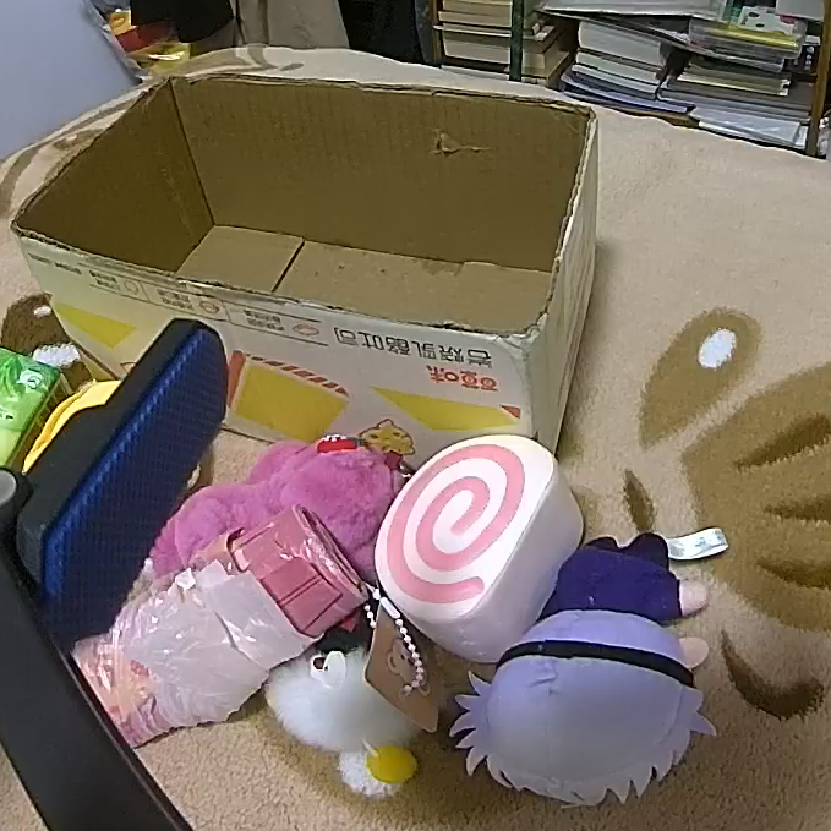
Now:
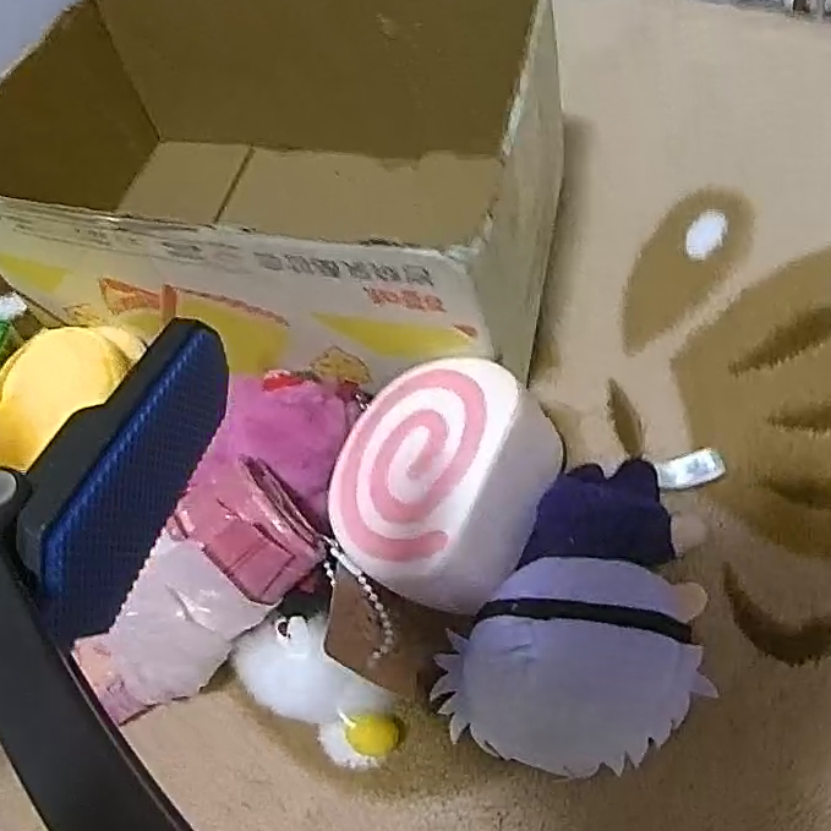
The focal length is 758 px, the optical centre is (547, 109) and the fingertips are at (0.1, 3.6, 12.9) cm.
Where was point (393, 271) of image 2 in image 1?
[458, 352]
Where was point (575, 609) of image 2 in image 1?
[594, 650]
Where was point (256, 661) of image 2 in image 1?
[289, 691]
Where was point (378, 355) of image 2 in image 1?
[428, 429]
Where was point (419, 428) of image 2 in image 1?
[464, 492]
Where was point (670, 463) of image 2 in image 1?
[679, 538]
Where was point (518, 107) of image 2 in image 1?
[570, 224]
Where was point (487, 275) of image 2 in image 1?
[537, 364]
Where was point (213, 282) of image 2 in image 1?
[284, 351]
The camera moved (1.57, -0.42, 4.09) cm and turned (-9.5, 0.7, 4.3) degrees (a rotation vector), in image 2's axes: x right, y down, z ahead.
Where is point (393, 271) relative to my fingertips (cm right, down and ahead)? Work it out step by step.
Same point in image 1: (458, 352)
Lens distortion: small
Without the rotation = (458, 352) rotated by (9.5, -0.7, -4.3) degrees = (465, 226)
Parallax in x = 465 - 393 = 72 px
Pixels from centre = 465 - 547 = -82 px
Depth = (focal length · move right - pixels from centre · move ahead) / parallax = (758 · 1.57 - (-82) · 4.09) / 72 = (1190.06 - (-335.38)) / 72 = 1525.44 / 72 = 21.2 cm
Right of the camera = (x - centre x) · depth / focal length = (393 - 547) · 21.2 / 758 = -4.3 cm
Down from the camera = (y - centre y) · depth / focal length = (271 - 109) · 21.2 / 758 = 4.5 cm
From the fingertips = (right, down, depth) - fingertips = (-4.3, 4.5, 21.2) - (0.1, 3.6, 12.9) = (-4.4, 0.9, 8.3) cm
Between the fingers? no
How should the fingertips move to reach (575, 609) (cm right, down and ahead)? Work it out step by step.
Same point in image 1: (594, 650)
Lens distortion: too large to triangulate
Estimated depth ≈ 17.3 cm
Right of the camera ≈ 0.8 cm
Down from the camera ≈ 13.6 cm
From the fingertips = (right, down, depth) - fingertips = (0.8, 13.6, 17.3) - (0.1, 3.6, 12.9) = (0.7, 10.0, 4.4) cm
Between the fingers? no
